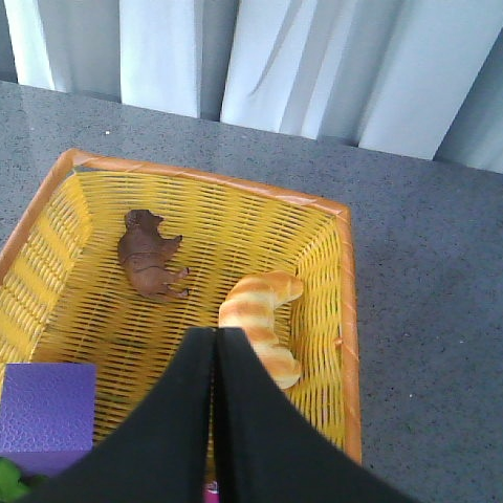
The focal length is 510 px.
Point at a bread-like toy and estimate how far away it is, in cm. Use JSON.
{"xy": [250, 303], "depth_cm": 44.1}
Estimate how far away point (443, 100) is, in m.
0.59
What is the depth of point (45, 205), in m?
0.46
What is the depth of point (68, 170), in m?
0.49
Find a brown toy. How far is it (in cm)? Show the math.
Location: (144, 250)
Edges: (144, 210), (159, 299)
Size in pixels = √((159 - 144)² + (299 - 210)²) = 90 px
Physical size ≈ 8.7 cm
Distance from the camera = focal length · physical size / size in pixels = 510 · 8.7 / 90 = 49.3 cm
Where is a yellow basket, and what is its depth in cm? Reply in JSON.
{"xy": [55, 301], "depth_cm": 45.5}
